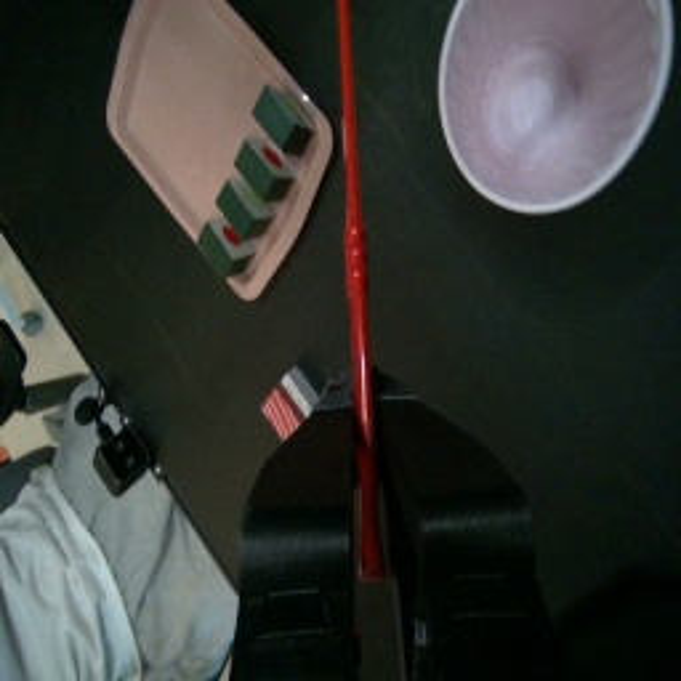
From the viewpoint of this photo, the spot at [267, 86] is 0.326 metres away.
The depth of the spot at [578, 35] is 0.250 metres.
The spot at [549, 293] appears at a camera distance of 0.311 metres.
